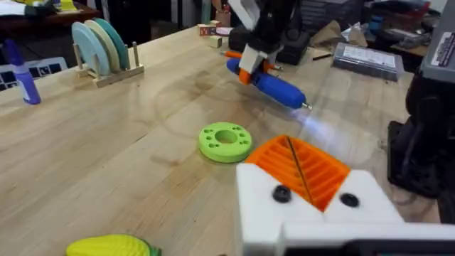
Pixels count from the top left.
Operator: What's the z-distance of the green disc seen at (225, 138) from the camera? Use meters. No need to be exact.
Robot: 0.45
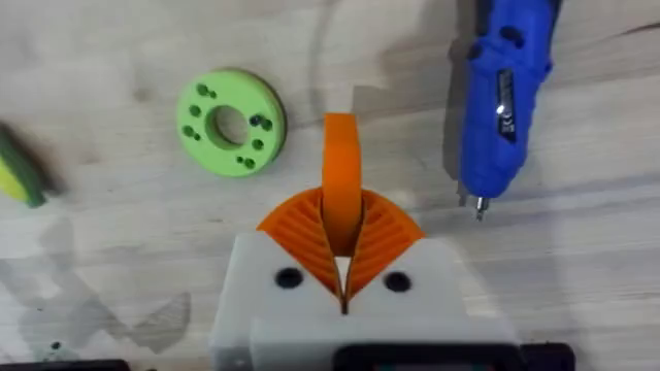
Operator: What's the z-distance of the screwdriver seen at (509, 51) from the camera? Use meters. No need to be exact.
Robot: 0.24
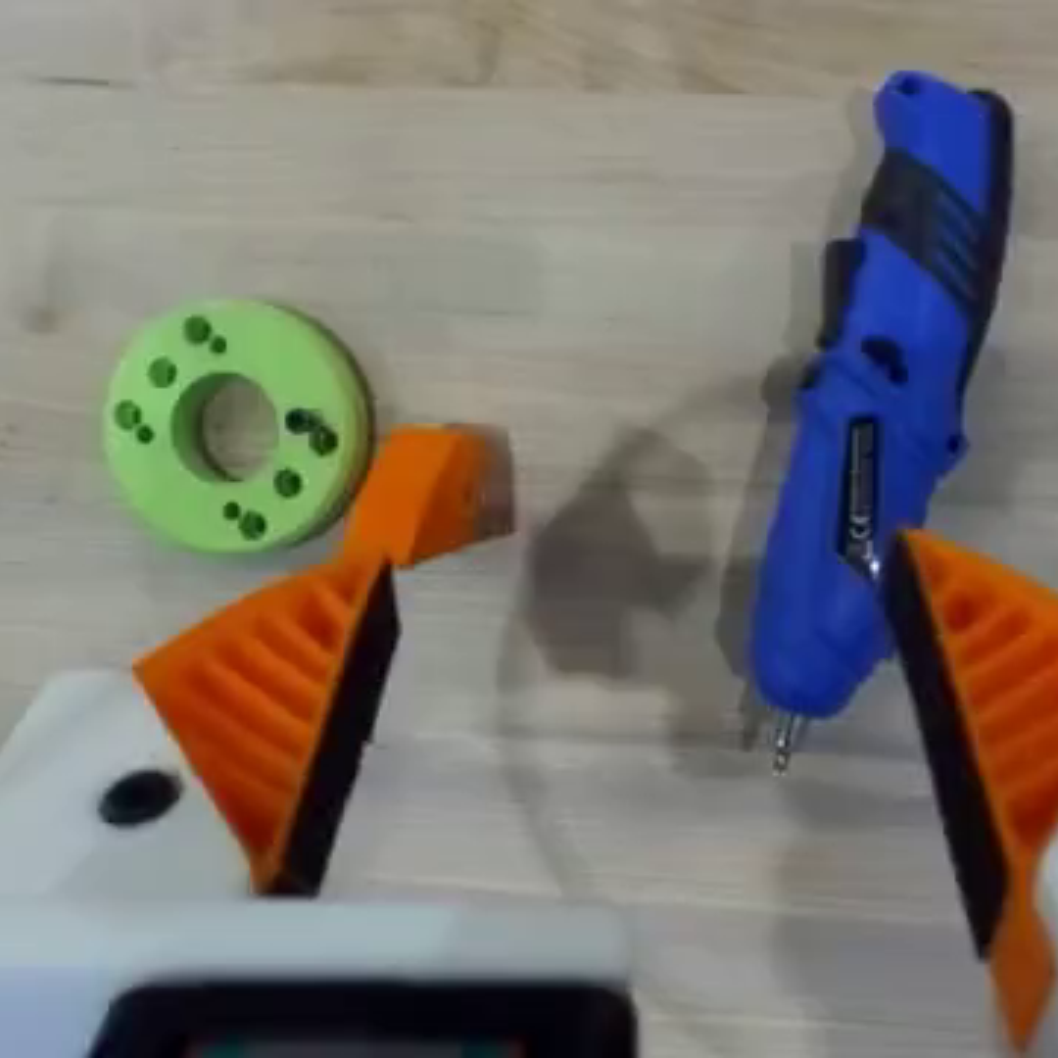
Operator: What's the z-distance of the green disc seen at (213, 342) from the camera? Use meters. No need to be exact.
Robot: 0.37
